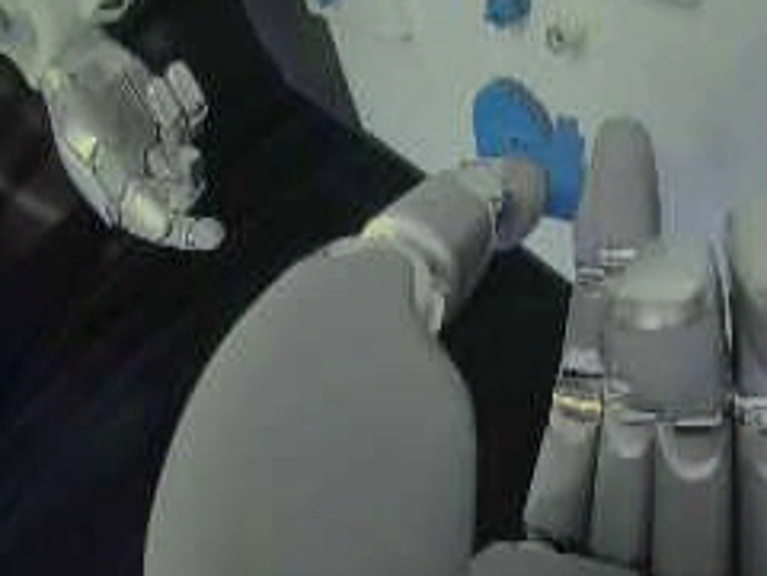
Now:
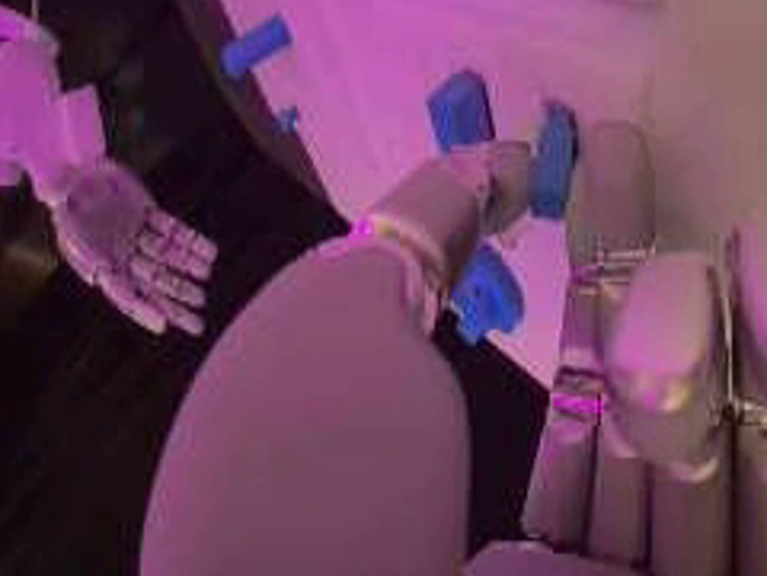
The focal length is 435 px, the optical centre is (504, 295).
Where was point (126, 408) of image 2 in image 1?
[126, 349]
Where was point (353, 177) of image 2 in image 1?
[384, 64]
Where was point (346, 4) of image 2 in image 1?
out of view
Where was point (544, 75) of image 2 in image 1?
out of view
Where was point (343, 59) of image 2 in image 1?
out of view
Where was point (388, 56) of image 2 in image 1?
out of view
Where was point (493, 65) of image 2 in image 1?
out of view
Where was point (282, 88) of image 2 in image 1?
out of view
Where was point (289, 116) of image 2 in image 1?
out of view
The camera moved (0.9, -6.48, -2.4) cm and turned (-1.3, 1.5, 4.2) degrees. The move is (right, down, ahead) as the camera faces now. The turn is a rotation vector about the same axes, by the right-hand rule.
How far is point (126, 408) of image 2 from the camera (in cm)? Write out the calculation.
Match in image 1: (126, 349)
Lens distortion: too large to triangulate
Depth by eye ≈ 77.7 cm
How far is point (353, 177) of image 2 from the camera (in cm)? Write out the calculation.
Match in image 1: (384, 64)
Lens distortion: too large to triangulate
Depth by eye ≈ 31.7 cm
